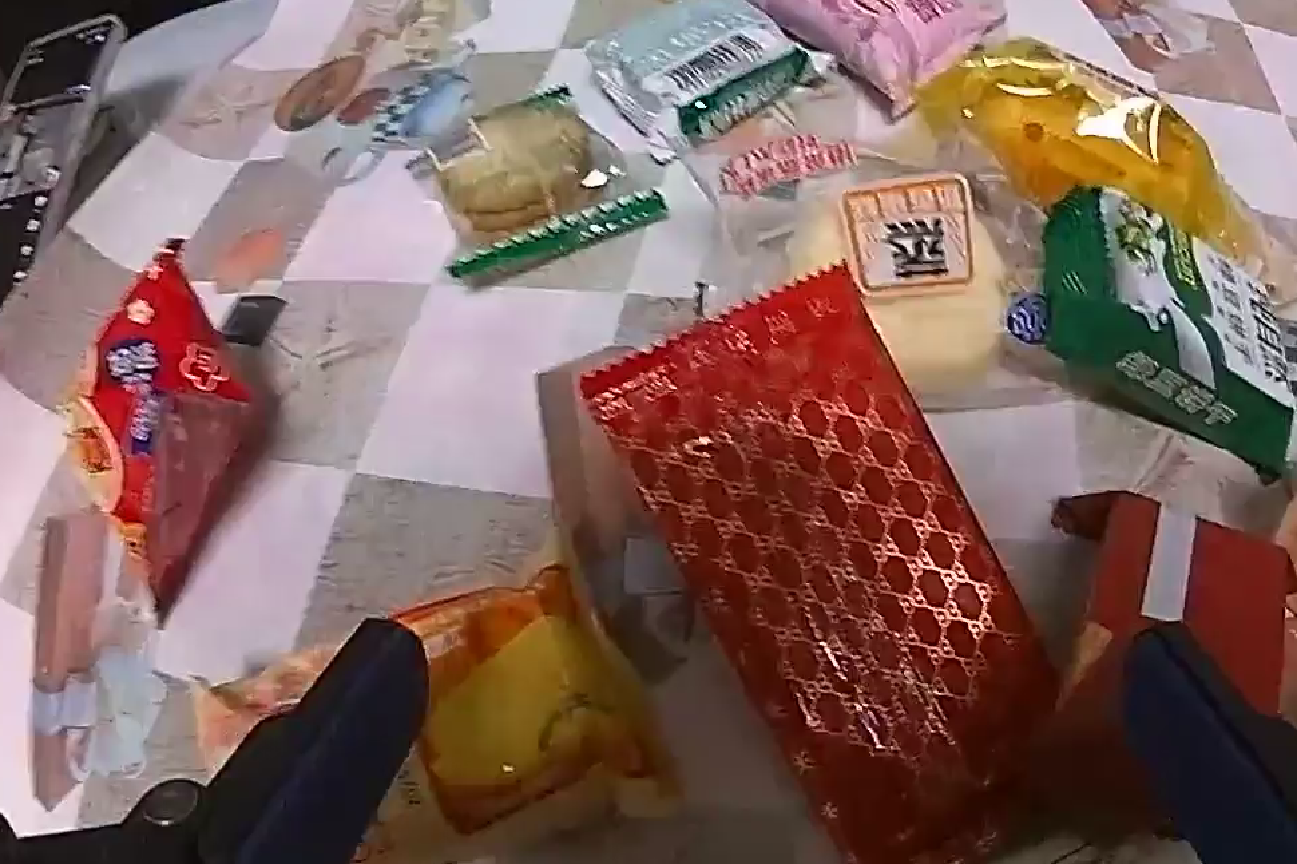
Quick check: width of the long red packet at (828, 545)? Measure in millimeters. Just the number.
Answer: 54
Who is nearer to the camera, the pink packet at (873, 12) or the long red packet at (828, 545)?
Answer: long red packet
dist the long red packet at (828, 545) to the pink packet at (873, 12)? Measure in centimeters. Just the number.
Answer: 19.8
